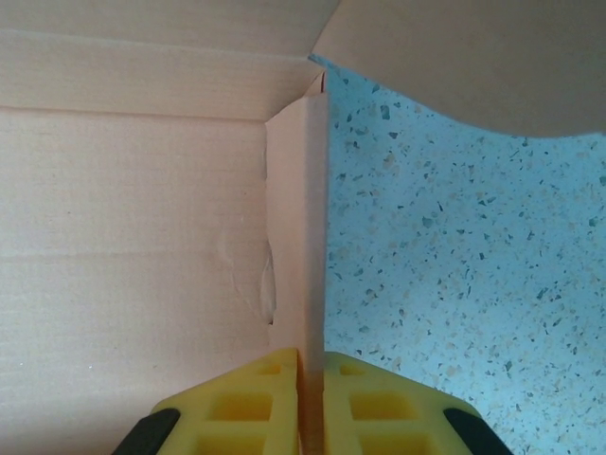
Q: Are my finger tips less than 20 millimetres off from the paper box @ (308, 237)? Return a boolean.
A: False
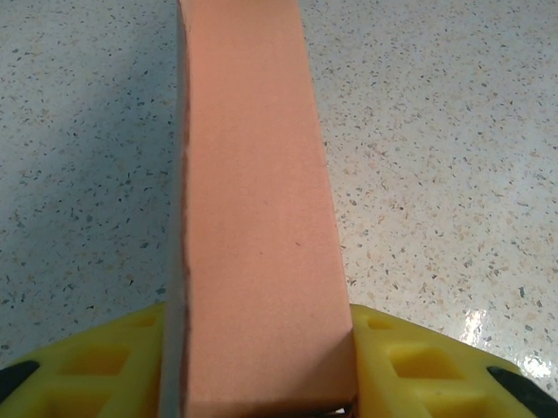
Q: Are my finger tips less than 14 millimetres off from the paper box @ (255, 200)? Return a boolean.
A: False
